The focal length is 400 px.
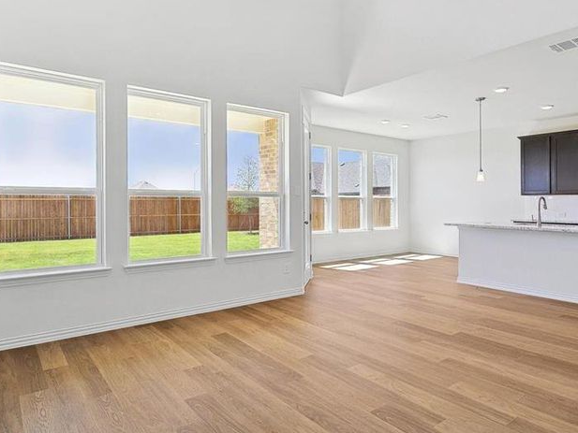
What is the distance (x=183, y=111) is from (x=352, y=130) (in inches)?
180

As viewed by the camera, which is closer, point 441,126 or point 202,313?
point 202,313

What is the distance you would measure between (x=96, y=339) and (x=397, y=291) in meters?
3.62

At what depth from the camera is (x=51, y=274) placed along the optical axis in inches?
145

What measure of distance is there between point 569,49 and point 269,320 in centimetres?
409

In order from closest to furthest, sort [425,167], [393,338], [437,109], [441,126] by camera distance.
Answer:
[393,338] → [437,109] → [441,126] → [425,167]

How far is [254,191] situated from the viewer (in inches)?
201

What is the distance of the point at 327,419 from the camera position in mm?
2258

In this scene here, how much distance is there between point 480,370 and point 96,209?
360 cm

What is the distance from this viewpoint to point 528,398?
2410 millimetres

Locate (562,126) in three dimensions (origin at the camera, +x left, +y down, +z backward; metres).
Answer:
(-4.91, -1.61, -6.94)

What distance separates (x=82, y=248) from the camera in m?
3.95

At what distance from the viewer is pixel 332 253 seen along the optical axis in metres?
8.22

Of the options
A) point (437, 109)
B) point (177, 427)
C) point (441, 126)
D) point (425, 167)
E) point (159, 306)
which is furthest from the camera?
point (425, 167)

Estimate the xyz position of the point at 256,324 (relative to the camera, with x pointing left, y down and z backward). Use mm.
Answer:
(321, 1082, -4120)

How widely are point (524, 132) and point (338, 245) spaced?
4.24 metres

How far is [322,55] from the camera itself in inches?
214

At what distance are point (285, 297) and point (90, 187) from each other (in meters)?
2.60

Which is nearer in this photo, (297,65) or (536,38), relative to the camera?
(536,38)

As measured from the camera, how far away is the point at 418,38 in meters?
4.59

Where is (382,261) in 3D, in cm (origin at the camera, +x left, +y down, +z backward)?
(-192, 91, -816)

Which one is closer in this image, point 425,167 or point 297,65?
point 297,65

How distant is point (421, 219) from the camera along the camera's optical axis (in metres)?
9.45
